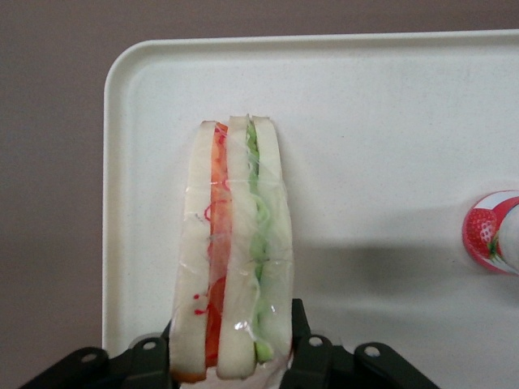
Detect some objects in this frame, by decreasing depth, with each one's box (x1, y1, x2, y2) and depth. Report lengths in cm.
white plastic tray: [103, 31, 519, 389]; 19.8 cm
red strawberry container: [462, 190, 519, 276]; 16.7 cm

